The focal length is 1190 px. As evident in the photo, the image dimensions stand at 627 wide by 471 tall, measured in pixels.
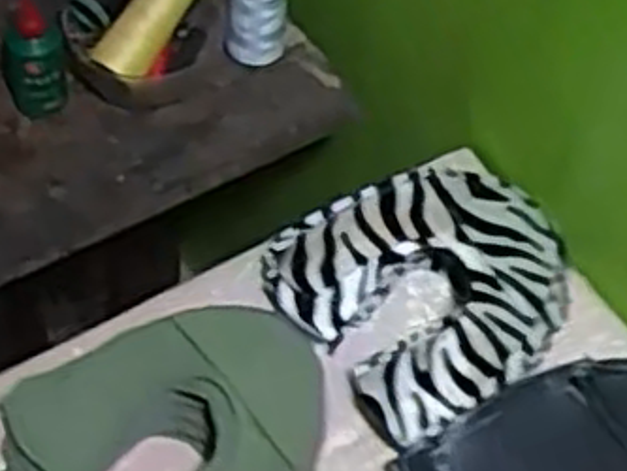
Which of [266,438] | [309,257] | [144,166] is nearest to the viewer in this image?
[266,438]

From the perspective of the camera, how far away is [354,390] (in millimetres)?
754

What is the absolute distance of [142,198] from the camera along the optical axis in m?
0.882

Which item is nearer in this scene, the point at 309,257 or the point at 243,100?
the point at 309,257

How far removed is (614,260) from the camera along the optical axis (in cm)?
81.5

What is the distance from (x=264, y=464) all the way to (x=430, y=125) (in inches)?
16.72

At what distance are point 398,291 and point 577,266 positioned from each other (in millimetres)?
128

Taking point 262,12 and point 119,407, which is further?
point 262,12

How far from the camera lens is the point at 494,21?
87.8 centimetres

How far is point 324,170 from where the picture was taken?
1114 millimetres

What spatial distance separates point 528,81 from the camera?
86.6cm

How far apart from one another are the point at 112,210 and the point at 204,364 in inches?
8.70

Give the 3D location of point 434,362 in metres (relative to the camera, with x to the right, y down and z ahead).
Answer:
(0.073, 0.077, 0.740)

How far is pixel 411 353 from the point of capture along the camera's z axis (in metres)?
0.748

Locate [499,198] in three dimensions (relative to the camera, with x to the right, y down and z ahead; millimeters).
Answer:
(121, -24, 792)

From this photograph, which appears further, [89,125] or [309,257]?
[89,125]

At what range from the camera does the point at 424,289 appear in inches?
32.82

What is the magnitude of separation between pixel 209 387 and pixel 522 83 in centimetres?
34.0

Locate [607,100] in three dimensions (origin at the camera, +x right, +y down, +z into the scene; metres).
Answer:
(0.187, -0.087, 0.783)

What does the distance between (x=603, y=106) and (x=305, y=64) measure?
26.0 cm

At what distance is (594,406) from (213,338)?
0.730 ft

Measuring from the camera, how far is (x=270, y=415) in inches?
27.80

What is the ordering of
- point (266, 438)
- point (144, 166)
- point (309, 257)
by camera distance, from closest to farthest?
point (266, 438) < point (309, 257) < point (144, 166)
